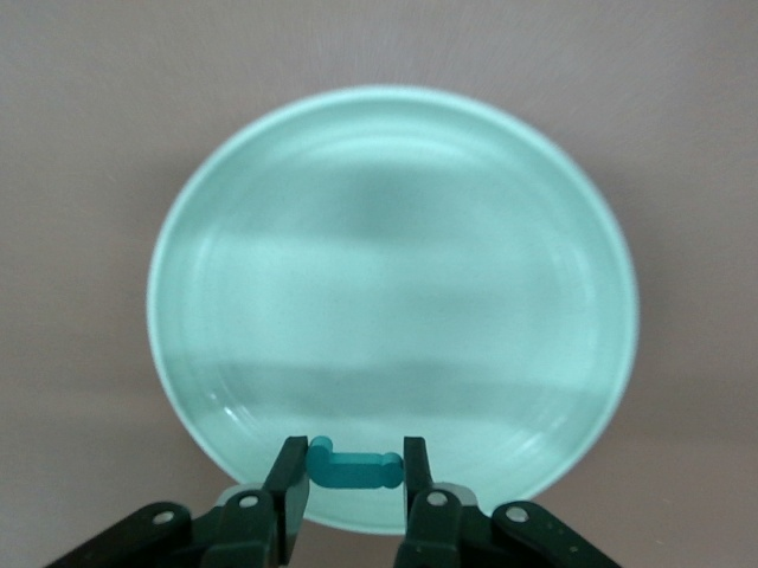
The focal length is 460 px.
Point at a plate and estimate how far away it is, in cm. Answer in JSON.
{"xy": [391, 297], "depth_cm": 20.5}
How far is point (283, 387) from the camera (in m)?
0.221
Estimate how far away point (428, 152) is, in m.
0.181
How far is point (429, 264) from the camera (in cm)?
19.9
